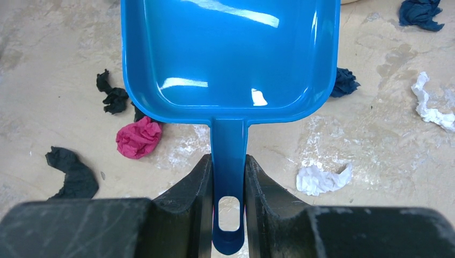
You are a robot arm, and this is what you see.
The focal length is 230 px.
**Question:** Which of the pink wad or the blue dustpan could the wrist camera touch with a shorter straight move?
(A) the pink wad
(B) the blue dustpan
**Answer:** B

**Question:** Cropping away the lower part of the picture bit by bit, which of the pink wad or the blue dustpan is the last to remain?
(A) the blue dustpan
(B) the pink wad
**Answer:** A

**Question:** Suppose the blue dustpan is to be moved into the pink wad's column of the photo. Is the needed shift toward the right?
(A) no
(B) yes
**Answer:** A

**Question:** Suppose someone at the camera is told the pink wad is rightward of the blue dustpan. Were they told the truth?
(A) no
(B) yes
**Answer:** A

**Question:** Does the pink wad fail to be farther from the camera than the blue dustpan?
(A) no
(B) yes
**Answer:** A

**Question:** Trimming the image from the bottom edge upward, which of the pink wad or the blue dustpan stays visible longer?
(A) the pink wad
(B) the blue dustpan
**Answer:** B

